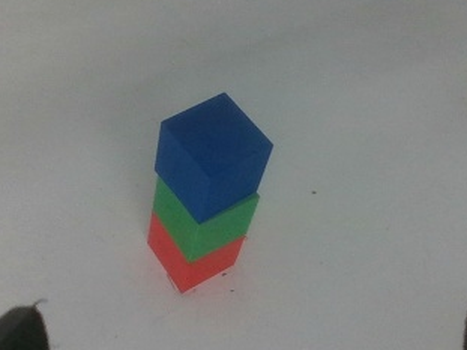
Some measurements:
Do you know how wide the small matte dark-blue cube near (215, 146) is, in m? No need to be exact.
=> 0.07
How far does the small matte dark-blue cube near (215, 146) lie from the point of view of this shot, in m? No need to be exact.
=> 0.40
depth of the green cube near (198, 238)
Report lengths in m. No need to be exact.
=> 0.44
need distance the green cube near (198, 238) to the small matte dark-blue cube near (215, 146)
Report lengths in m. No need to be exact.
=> 0.07
